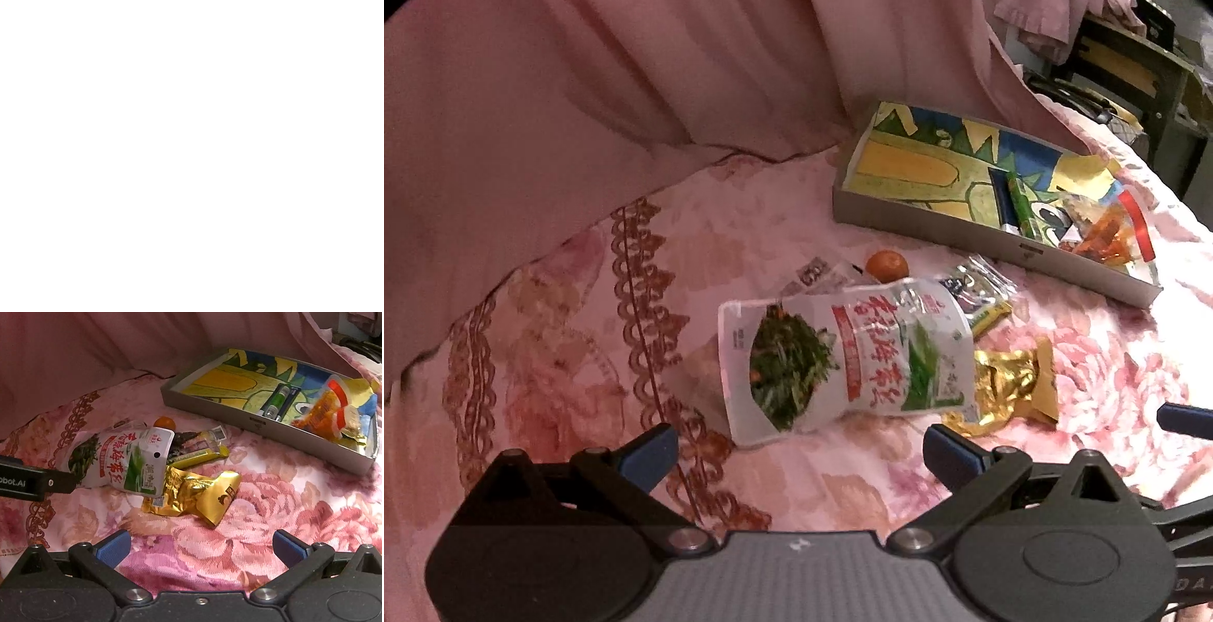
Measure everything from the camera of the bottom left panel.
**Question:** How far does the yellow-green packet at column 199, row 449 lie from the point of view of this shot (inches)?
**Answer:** 11.0 in

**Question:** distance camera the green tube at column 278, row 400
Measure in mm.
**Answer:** 313 mm

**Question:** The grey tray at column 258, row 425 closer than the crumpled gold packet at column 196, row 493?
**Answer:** no

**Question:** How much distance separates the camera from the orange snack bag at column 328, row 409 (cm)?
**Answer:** 22.3 cm

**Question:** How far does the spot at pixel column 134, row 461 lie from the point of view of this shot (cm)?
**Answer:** 25.3 cm

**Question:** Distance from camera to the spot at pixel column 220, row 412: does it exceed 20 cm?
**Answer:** yes

